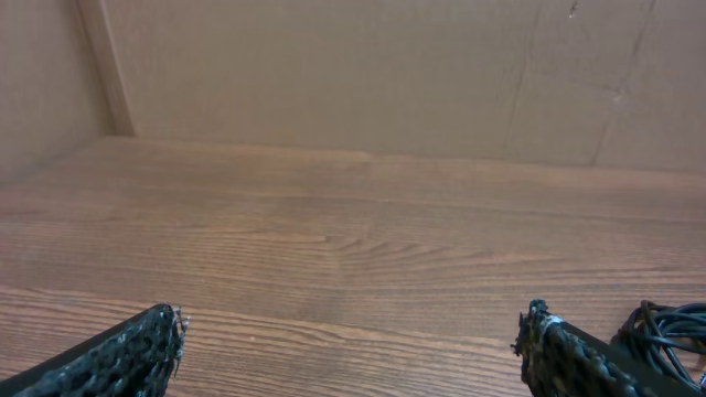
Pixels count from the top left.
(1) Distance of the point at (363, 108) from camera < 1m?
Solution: yes
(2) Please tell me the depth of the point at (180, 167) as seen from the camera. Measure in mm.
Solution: ~567mm
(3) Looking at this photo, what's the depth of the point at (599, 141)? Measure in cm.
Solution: ~57cm
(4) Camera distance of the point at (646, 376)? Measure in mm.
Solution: ~62mm
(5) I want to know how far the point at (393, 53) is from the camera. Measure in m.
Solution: ~0.55m
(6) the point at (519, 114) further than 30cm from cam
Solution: yes
